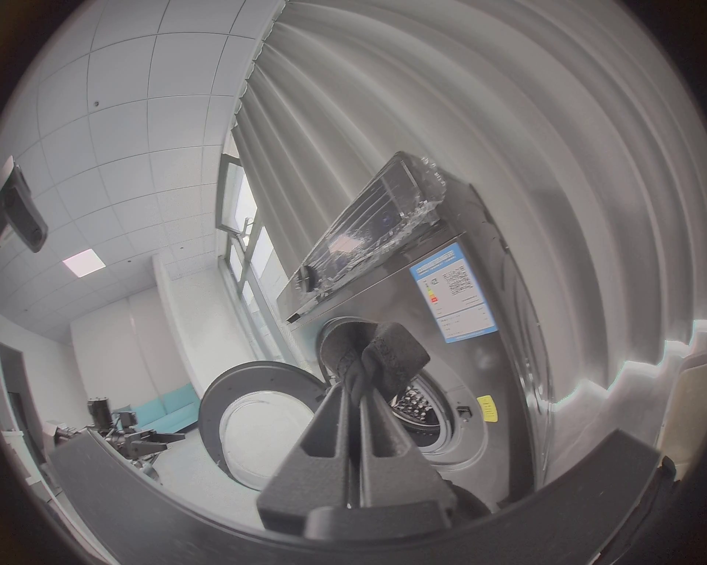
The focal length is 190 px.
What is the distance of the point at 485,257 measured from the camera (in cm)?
19.9

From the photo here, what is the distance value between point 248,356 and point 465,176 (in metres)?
4.199

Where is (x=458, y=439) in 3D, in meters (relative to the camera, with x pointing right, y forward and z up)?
(0.192, 0.259, -0.290)

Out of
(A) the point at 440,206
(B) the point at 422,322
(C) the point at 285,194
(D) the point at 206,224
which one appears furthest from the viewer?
(D) the point at 206,224

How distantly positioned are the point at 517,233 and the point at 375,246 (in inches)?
18.60

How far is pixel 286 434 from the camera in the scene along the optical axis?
1.406 ft

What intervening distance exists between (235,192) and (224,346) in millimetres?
2815

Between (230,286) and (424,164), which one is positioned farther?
(230,286)

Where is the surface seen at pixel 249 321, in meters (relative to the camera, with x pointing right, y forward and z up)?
(-2.090, 3.469, -0.784)

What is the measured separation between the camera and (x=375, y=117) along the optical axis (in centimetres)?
61.2

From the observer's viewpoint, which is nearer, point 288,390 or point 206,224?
point 288,390

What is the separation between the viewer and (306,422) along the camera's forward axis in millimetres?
452

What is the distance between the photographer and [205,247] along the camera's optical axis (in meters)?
2.919

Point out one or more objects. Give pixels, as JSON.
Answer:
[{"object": "garment", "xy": [378, 354]}]

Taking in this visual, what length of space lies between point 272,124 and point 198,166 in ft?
4.748

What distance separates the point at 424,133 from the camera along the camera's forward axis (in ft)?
1.628

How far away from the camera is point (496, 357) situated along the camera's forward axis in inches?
7.17

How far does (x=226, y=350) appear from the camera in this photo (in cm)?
317.2
